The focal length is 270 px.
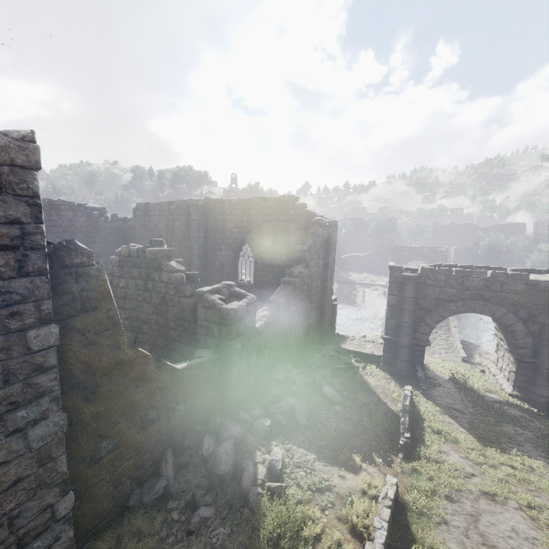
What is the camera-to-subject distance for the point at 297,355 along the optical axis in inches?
542

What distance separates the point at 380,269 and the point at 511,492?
48112mm

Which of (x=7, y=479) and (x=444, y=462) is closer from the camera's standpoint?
(x=7, y=479)

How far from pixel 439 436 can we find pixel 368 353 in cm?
664

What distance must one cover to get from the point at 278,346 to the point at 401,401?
5.49 metres

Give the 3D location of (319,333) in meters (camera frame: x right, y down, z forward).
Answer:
(2.80, 3.65, 17.06)

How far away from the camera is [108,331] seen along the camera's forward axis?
5145mm

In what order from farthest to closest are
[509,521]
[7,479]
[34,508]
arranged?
[509,521], [34,508], [7,479]

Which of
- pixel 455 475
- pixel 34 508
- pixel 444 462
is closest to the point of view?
pixel 34 508

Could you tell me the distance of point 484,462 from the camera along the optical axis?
297 inches

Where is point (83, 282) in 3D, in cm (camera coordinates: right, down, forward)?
(-326, 14, 469)

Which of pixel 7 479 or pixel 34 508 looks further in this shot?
pixel 34 508

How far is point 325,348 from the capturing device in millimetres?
15055

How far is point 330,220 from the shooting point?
1595 cm

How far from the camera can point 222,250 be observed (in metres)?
20.2

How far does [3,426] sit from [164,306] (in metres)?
6.08

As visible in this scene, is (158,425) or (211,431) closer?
(158,425)

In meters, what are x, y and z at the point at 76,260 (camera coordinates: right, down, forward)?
(-3.29, -0.24, 4.57)

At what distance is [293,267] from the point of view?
14.2 meters

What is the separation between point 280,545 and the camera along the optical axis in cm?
494

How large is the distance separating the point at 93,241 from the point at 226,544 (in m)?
24.7

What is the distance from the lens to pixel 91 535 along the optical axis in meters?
5.14

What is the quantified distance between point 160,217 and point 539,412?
25.4 m
